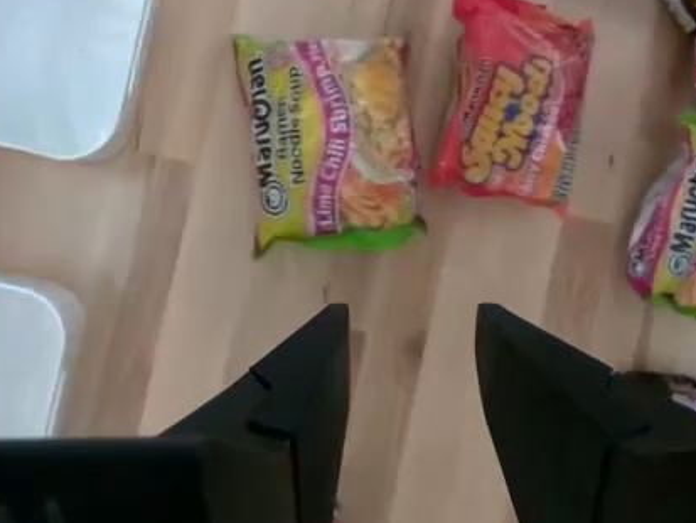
The physical length of the packet located at (x=509, y=145) comes to roughly 0.13 m.
In camera coordinates, the packet located at (x=509, y=145) has a depth of 0.35 m.
